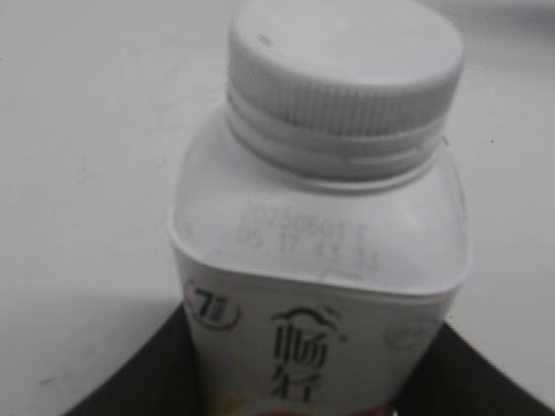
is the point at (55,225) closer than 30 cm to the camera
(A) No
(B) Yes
(B)
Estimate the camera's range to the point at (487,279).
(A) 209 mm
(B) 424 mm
(A)
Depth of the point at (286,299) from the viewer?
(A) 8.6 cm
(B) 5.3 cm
(A)
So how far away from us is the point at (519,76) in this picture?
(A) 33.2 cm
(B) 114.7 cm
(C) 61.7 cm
(A)
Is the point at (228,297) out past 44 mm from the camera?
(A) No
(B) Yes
(B)
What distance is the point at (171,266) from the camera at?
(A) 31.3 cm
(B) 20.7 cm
(B)
